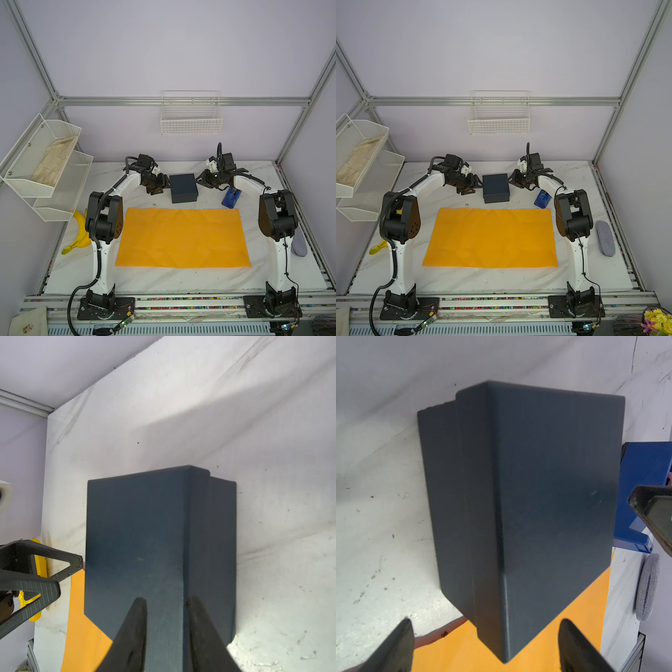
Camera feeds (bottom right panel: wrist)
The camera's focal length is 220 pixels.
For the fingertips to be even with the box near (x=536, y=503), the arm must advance 1.6 in.
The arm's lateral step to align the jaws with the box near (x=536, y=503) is 1.0 in right.
